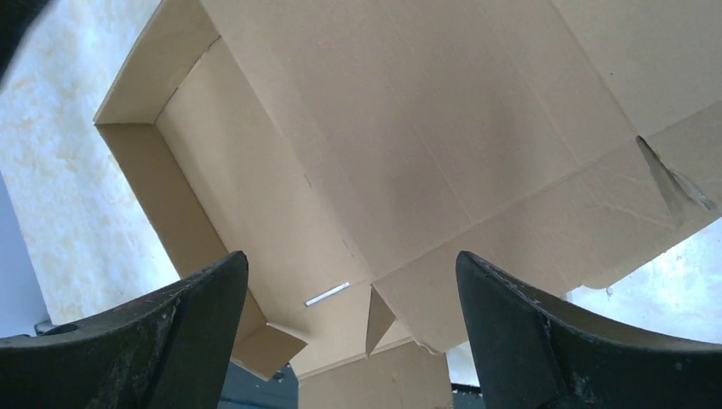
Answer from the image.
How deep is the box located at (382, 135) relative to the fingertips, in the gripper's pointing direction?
10.5 centimetres
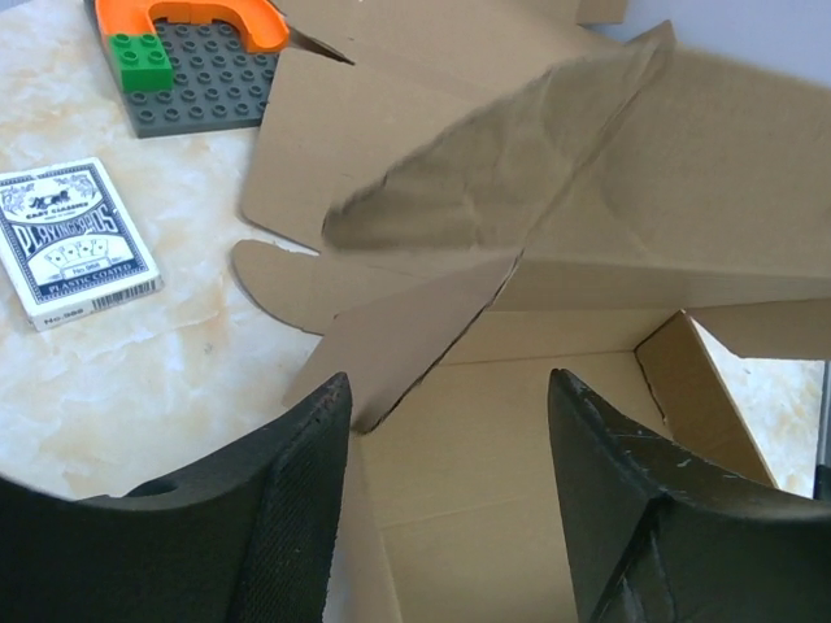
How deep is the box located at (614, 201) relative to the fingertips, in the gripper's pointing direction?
2.3 centimetres
